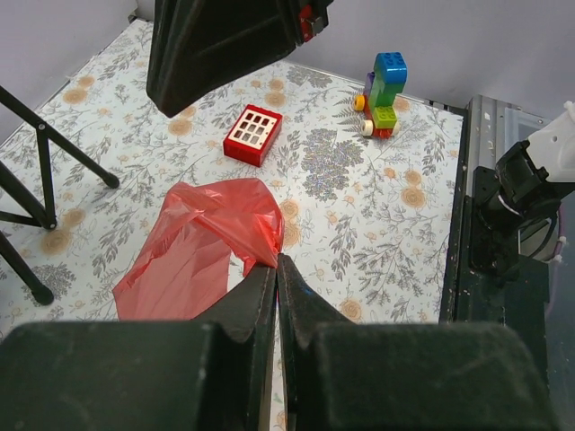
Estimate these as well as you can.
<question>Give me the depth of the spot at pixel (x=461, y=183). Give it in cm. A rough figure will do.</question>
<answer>59 cm.</answer>
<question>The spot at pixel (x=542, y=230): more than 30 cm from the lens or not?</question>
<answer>yes</answer>
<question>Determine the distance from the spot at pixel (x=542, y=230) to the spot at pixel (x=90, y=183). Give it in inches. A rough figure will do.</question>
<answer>About 28 in apart.</answer>
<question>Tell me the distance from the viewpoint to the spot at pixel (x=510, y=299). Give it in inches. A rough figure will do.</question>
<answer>The depth is 19 in.</answer>
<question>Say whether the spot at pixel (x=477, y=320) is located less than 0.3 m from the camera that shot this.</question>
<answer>no</answer>
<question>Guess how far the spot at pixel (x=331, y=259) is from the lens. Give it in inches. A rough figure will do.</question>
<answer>Maybe 20 in.</answer>
